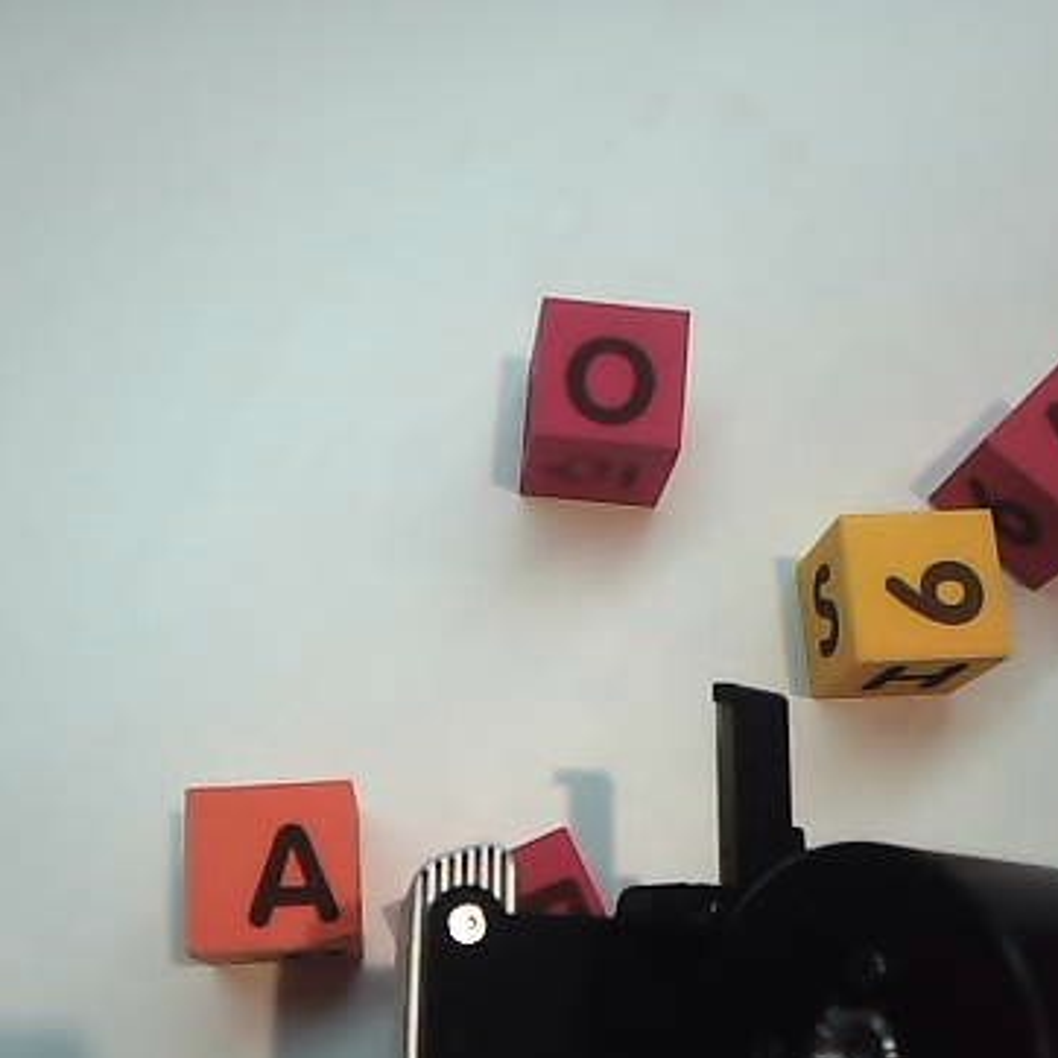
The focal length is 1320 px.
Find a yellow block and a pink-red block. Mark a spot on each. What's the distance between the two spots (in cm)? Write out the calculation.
Yellow block: pixel (904, 615), depth ≈ 42.5 cm
Pink-red block: pixel (553, 878), depth ≈ 42.8 cm
Offset across the image ≈ 14.0 cm
Depth offset = 42.8 - 42.5 = 0.3 cm
Total distance = sqrt(offset across the image^2 + depth offset^2) = sqrt(14.0^2 + 0.3^2) = 14.0 cm
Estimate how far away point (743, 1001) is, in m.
0.22
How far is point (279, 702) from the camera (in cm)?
46.5
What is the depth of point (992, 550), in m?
0.43
